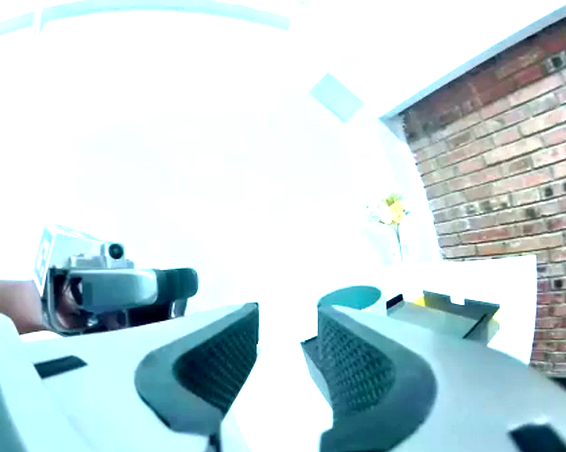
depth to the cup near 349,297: 0.24 m
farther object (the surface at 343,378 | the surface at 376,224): The surface at 376,224
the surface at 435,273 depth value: 0.59 m
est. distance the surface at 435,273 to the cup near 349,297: 0.56 m
